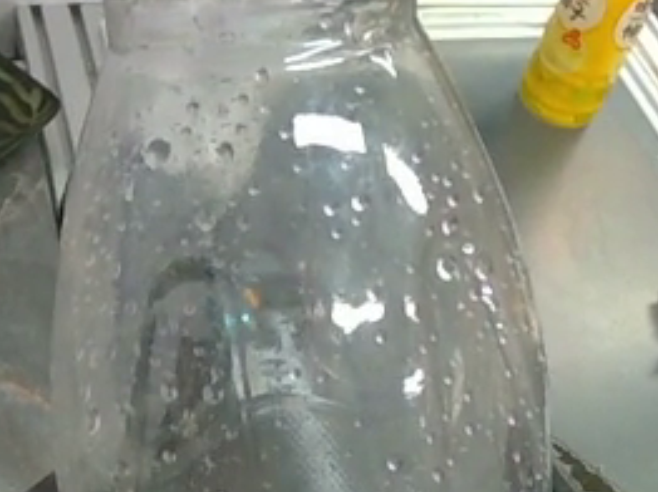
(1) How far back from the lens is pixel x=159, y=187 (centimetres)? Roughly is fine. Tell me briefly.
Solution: Maybe 9 cm.
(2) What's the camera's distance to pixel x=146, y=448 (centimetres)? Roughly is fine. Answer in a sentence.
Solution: Pixel x=146, y=448 sits about 9 cm away.
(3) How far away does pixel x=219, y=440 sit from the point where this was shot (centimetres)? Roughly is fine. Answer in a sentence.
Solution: The depth is 9 cm.
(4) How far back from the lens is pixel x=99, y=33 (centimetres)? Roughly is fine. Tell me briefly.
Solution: Approximately 78 cm.
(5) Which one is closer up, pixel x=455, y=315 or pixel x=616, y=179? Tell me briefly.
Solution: Closer: pixel x=455, y=315
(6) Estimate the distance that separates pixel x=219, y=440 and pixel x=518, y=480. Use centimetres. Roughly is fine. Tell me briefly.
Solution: 3 cm or so.
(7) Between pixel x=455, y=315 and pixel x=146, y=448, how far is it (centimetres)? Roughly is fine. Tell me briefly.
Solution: Straight line: 3 cm.
